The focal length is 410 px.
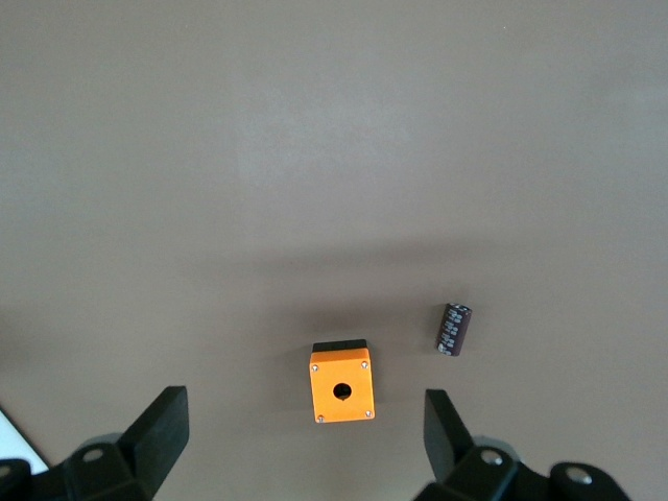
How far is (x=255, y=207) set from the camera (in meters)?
0.51

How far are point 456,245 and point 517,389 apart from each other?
220 mm

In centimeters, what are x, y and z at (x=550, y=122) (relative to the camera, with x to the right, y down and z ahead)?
(25.8, -15.6, 48.4)

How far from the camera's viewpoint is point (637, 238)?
19.98 inches

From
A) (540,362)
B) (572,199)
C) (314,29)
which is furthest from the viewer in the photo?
(540,362)

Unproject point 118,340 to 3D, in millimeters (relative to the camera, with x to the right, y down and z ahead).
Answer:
(-293, 119, 539)

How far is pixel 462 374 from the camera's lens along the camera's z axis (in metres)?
0.54

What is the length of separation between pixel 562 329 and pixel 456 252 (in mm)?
179

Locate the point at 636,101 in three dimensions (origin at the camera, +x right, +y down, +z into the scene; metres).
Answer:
(0.358, -0.180, 0.479)

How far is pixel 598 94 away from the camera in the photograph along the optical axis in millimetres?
478

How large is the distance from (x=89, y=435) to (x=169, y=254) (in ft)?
0.96

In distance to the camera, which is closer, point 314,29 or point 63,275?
point 314,29

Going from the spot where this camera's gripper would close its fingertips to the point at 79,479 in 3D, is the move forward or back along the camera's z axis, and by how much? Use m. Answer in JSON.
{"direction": "back", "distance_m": 0.064}

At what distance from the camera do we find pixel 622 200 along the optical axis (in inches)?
19.67

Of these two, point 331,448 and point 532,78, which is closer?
point 532,78

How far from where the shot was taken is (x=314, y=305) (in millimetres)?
528

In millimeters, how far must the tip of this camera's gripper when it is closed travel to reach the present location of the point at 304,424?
435

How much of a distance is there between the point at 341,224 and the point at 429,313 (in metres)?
0.16

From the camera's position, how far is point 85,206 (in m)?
0.51

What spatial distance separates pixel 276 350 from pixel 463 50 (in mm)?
439

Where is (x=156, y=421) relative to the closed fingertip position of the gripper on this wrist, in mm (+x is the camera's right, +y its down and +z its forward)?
(-45, -8, -40)

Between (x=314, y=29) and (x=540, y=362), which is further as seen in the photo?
(x=540, y=362)

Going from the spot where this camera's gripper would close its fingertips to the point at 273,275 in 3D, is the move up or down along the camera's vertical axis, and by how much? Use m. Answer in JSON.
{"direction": "up", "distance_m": 0.030}

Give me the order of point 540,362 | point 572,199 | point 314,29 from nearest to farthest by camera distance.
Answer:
point 314,29 < point 572,199 < point 540,362

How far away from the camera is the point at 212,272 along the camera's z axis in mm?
522

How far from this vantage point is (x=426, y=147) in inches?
19.32

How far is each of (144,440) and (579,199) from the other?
1.769 ft
